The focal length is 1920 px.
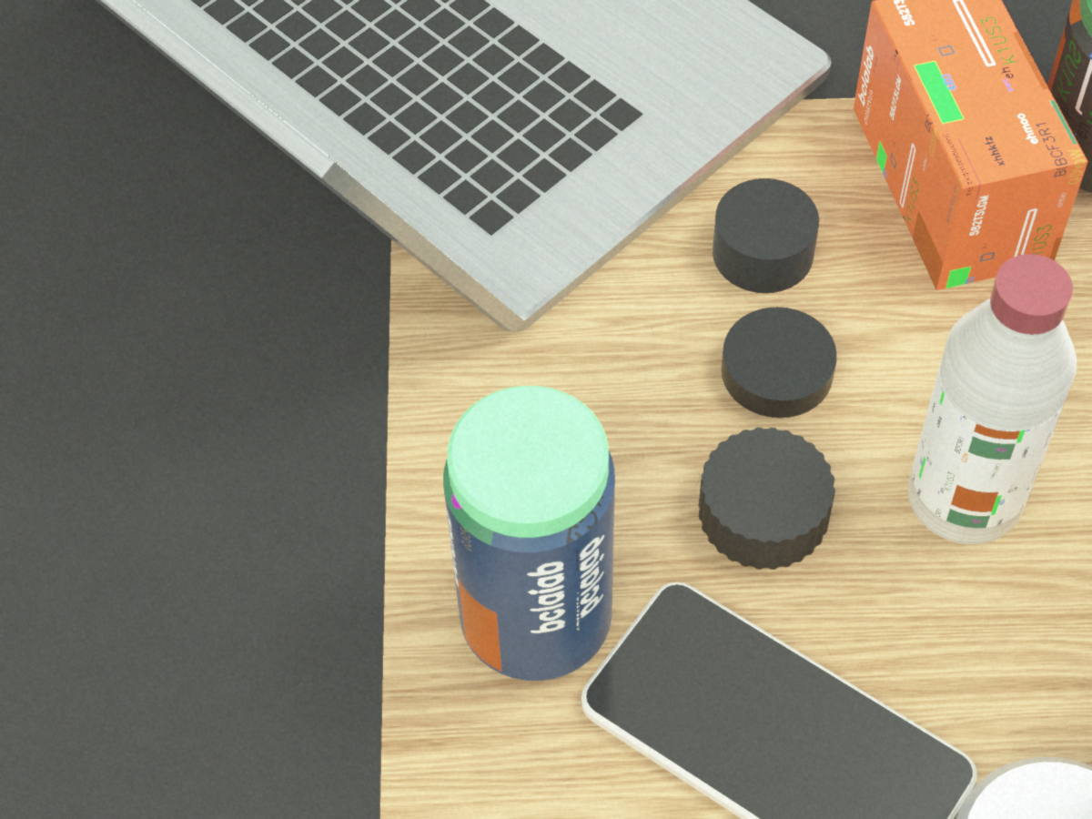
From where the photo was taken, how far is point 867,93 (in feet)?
3.251

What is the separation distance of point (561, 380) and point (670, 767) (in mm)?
207

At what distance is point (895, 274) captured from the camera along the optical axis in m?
0.961

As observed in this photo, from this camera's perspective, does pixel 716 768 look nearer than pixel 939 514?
Yes

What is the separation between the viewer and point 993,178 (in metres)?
0.890

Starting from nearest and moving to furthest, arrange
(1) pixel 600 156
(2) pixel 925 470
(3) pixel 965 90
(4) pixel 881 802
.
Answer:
(4) pixel 881 802 → (2) pixel 925 470 → (3) pixel 965 90 → (1) pixel 600 156

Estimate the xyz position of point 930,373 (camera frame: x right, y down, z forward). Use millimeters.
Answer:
(186, -17, 929)

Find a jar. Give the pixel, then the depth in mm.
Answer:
(531, 530), 732 mm

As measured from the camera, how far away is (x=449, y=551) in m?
0.880

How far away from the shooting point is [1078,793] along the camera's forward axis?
77.5 centimetres

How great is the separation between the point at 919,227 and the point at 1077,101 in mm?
97

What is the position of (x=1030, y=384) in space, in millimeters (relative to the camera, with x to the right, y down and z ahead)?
(196, -10, 776)

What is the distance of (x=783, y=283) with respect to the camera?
3.123ft

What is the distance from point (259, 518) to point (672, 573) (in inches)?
7.60

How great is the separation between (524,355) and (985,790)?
12.08 inches

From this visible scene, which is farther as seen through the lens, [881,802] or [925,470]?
[925,470]

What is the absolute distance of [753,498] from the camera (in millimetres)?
863

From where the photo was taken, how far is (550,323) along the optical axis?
0.949 m

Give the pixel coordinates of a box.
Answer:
(965, 136)
